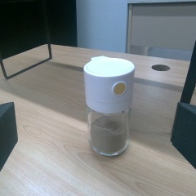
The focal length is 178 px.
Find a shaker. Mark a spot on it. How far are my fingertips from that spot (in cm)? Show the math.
Where the fingertips would meet: pixel (92, 111), depth ≈ 11.2 cm
Shaker: pixel (109, 107), depth ≈ 22.3 cm
Forward = object depth - fingertip depth = 22.3 - 11.2 = 11.1 cm
Right of the fingertips ≈ 3.0 cm
Down from the fingertips ≈ 0.3 cm
Distance = sqrt(forward^2 + right^2 + down^2) = sqrt(11.1^2 + 3.0^2 + 0.3^2) = 11.5 cm
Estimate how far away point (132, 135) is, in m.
0.30
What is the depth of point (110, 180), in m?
0.23
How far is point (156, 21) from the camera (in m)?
1.55
